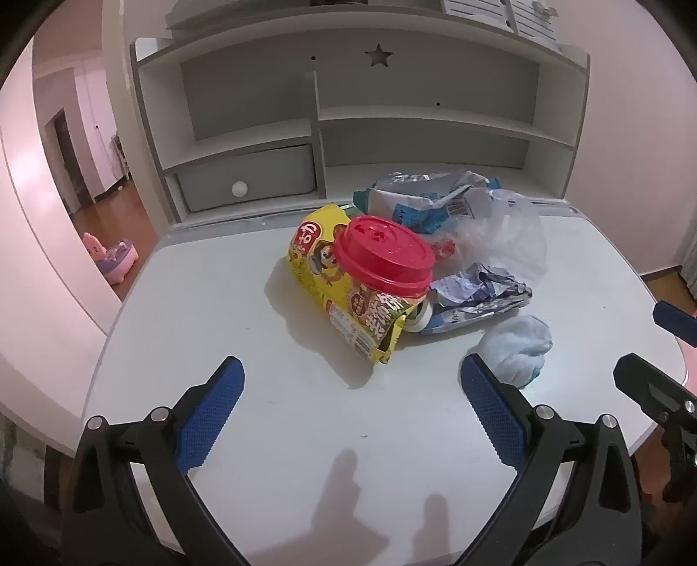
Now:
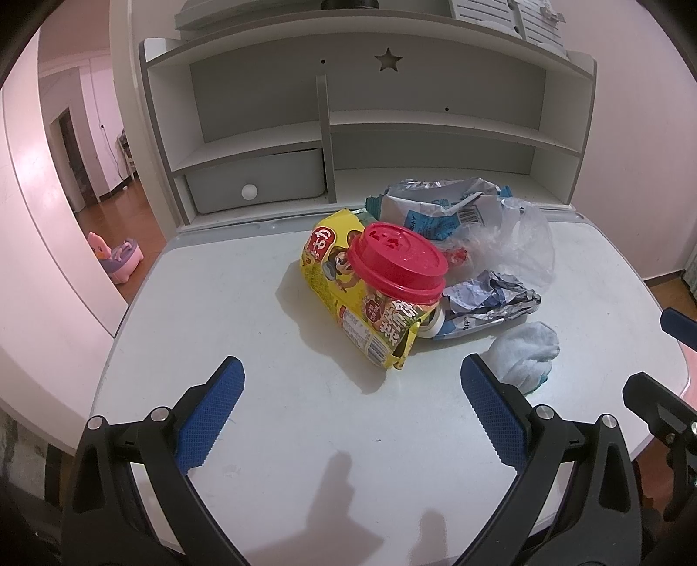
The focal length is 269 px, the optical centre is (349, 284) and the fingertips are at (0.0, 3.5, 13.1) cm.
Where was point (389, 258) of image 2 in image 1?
[374, 251]
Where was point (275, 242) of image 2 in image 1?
[264, 238]
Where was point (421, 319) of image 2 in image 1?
[407, 313]
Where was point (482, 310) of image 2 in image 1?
[472, 304]
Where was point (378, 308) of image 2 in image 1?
[363, 301]
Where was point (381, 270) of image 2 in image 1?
[366, 263]
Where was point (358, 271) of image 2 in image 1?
[343, 264]
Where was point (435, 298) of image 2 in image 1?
[422, 291]
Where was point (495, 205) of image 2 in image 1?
[484, 198]
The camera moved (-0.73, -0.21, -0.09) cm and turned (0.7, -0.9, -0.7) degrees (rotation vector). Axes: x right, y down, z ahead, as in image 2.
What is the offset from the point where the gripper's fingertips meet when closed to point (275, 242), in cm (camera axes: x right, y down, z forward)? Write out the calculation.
Match in image 1: (264, 238)
Lens distortion: small
Without the rotation = (264, 238) rotated by (-0.7, 0.9, 0.7) degrees = (269, 241)
Disparity in x = 269 - 275 = -6 px, too small to triangulate
Depth by eye ≈ 33.7 cm
Right of the camera ≈ -9.6 cm
Down from the camera ≈ -5.4 cm
Offset = (right, down, depth) - fingertips = (-9.6, -5.4, 33.7) - (0.0, 3.5, 13.1) = (-9.6, -8.9, 20.6) cm
Between the fingers? no
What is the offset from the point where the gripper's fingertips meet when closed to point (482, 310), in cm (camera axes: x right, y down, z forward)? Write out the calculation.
Match in image 1: (472, 304)
Lens distortion: small
Without the rotation = (472, 304) rotated by (-0.7, 0.9, 0.7) degrees = (477, 309)
Disparity in x = 477 - 482 = -5 px, too small to triangulate
Depth by eye ≈ 20.6 cm
Right of the camera ≈ 11.3 cm
Down from the camera ≈ 2.2 cm
Offset = (right, down, depth) - fingertips = (11.3, 2.2, 20.6) - (0.0, 3.5, 13.1) = (11.3, -1.3, 7.5) cm
Between the fingers? no
